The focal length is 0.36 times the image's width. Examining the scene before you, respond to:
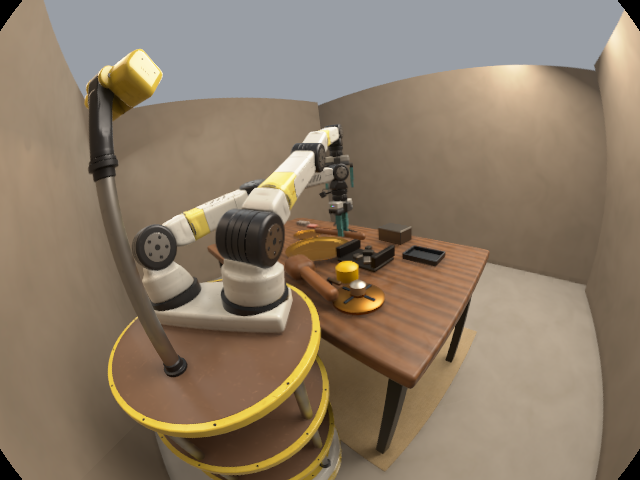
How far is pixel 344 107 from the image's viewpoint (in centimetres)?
324.3

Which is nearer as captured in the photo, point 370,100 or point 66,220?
point 66,220

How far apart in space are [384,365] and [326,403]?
18.6 centimetres

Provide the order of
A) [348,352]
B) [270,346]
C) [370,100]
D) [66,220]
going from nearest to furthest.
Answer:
[270,346], [348,352], [66,220], [370,100]

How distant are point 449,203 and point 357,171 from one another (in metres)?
1.53

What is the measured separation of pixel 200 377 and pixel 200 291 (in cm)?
28.5

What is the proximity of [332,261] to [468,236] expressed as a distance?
7.380 feet

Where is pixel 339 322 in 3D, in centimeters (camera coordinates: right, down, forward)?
(5.8, 24.7, 66.0)

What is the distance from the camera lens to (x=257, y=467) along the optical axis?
31.5cm

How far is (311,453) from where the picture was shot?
1.644 ft

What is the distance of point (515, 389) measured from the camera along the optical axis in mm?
809

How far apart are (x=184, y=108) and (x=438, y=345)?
3.16 m

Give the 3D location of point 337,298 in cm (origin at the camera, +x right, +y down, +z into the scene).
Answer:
(5.8, 19.3, 74.3)

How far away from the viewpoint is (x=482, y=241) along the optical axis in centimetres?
232.2

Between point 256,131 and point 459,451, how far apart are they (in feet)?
12.14

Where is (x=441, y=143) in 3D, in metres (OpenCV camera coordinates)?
(1.477, -1.173, 2.364)

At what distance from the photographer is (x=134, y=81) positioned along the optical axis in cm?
20.9

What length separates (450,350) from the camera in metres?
1.17

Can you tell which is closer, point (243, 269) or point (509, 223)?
point (243, 269)

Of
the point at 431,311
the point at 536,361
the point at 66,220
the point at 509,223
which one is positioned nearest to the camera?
the point at 431,311

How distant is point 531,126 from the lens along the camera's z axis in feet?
4.80

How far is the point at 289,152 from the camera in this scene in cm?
327.3

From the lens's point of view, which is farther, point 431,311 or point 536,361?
point 536,361
